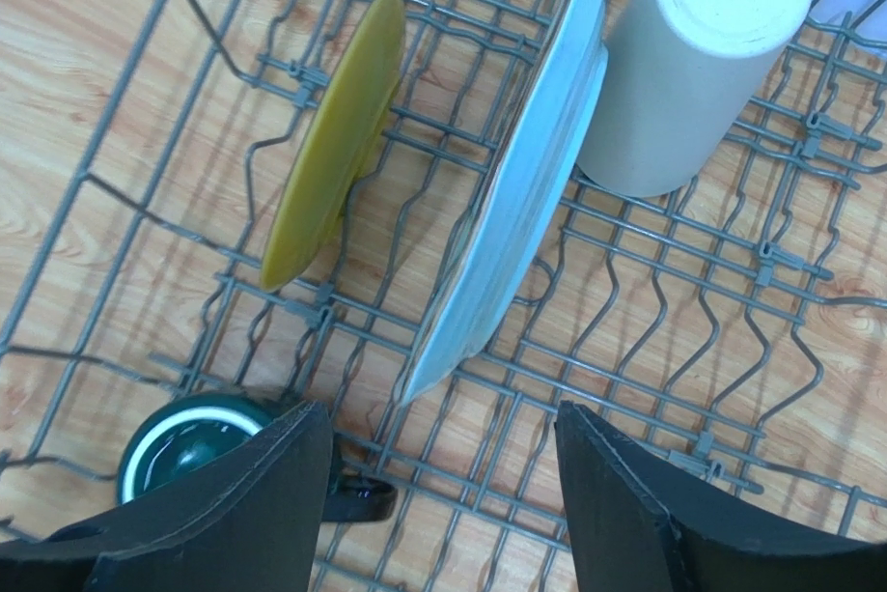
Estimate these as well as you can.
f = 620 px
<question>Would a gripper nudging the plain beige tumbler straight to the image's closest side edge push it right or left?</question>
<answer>Right</answer>
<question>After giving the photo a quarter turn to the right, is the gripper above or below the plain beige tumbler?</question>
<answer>Above</answer>
